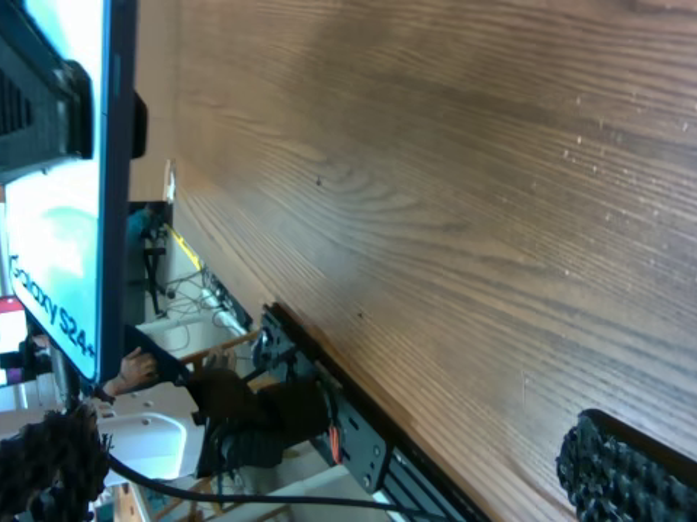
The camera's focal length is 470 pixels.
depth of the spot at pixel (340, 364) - 49.8 centimetres
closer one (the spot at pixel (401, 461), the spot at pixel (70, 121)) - the spot at pixel (70, 121)
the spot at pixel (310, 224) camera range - 51.7 centimetres
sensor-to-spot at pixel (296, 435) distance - 42.4 centimetres
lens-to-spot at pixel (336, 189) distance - 47.1 centimetres
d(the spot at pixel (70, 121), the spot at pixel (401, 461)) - 37.8 centimetres
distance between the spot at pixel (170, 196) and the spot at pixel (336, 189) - 53.0 centimetres
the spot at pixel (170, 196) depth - 88.8 centimetres
